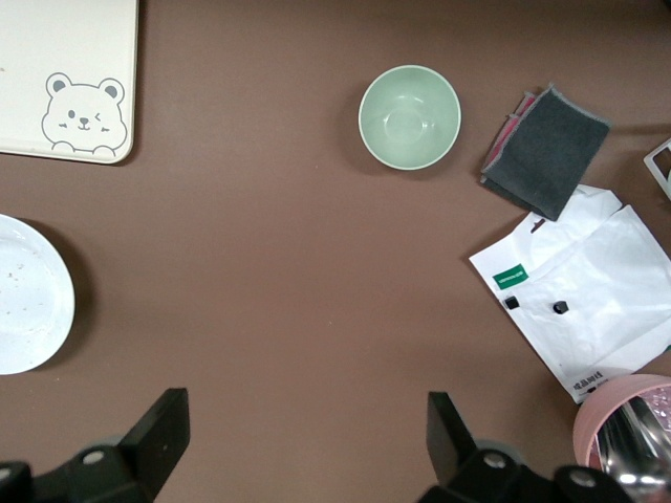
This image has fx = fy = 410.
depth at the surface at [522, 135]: 511 mm
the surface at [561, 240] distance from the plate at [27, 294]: 740 mm
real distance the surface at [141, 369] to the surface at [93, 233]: 206 mm
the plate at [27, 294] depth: 568 mm
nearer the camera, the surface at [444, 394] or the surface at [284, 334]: the surface at [444, 394]
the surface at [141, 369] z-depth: 587 mm
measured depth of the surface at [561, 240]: 536 mm
